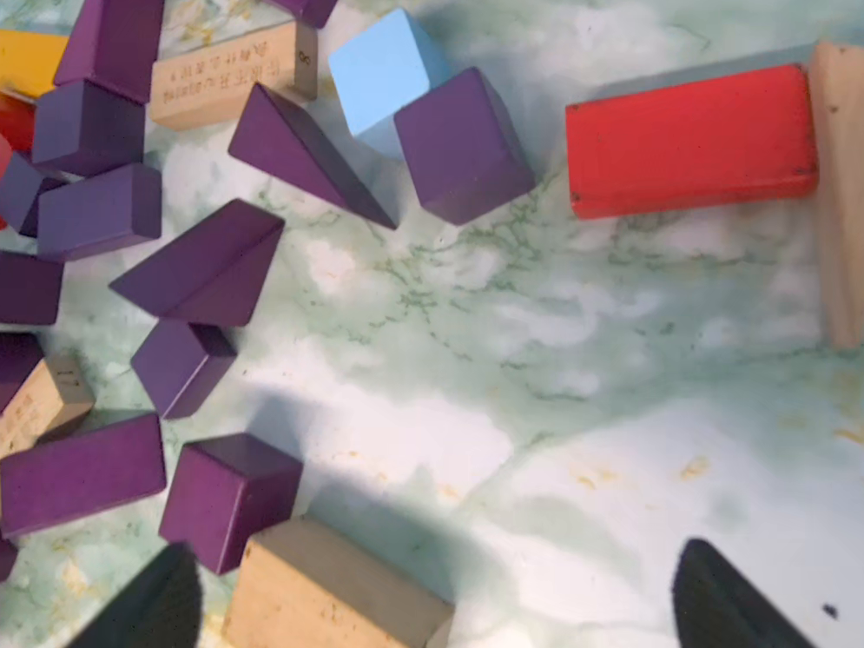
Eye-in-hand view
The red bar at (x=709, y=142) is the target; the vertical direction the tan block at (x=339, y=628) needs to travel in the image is up.
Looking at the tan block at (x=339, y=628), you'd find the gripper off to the right in this shot.
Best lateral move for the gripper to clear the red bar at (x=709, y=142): left.
